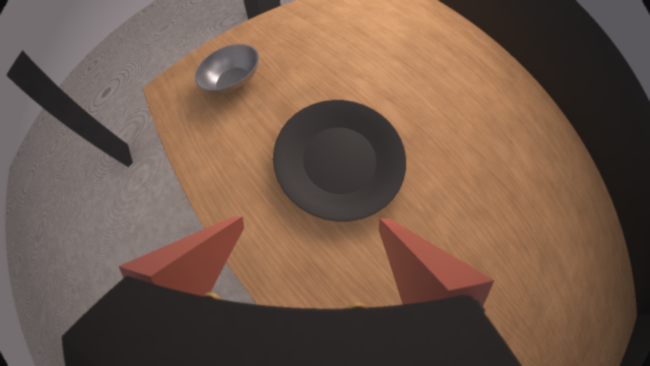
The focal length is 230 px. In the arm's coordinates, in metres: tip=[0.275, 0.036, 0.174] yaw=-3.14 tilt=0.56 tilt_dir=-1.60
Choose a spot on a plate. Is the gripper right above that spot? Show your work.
Plate: at (339, 161)
Going straight down, the gripper lands at: (315, 241)
Gap right in the picture ≈ 0.032 m
Gap up in the picture ≈ 0.113 m
Picture right, in the arm's axes = (cos(yaw), sin(yaw)) = (cos(-3.14), sin(-3.14)) = (-1.000, -0.002)
Picture up, in the arm's axes = (-sin(yaw), cos(yaw)) = (0.002, -1.000)
Move = gap right · picture right + gap up · picture up = 0.032 · (-1.000, -0.002) + 0.113 · (0.002, -1.000) = (-0.032, -0.113) m
Goal = tip + move = (0.275, 0.036) + (-0.032, -0.113) = (0.243, -0.077) m
Length of the move = √((-0.032)² + (-0.113)²) = 0.117 m
Lined up (within 0.02 m)? 0.117 ≥ 0.02, so no
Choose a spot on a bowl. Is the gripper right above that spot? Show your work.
Bowl: at (228, 69)
Going straight down, the gripper lands at: (315, 241)
Gap right in the picture ≈ -0.183 m
Gap up in the picture ≈ 0.311 m
Picture right, in the arm's axes = (cos(yaw), sin(yaw)) = (cos(-3.14), sin(-3.14)) = (-1.000, -0.002)
Picture up, in the arm's axes = (-sin(yaw), cos(yaw)) = (0.002, -1.000)
Move = gap right · picture right + gap up · picture up = -0.183 · (-1.000, -0.002) + 0.311 · (0.002, -1.000) = (0.184, -0.311) m
Goal = tip + move = (0.275, 0.036) + (0.184, -0.311) = (0.459, -0.275) m
Length of the move = √(0.184² + (-0.311)²) = 0.361 m
Lined up (within 0.02 m)? 0.361 ≥ 0.02, so no
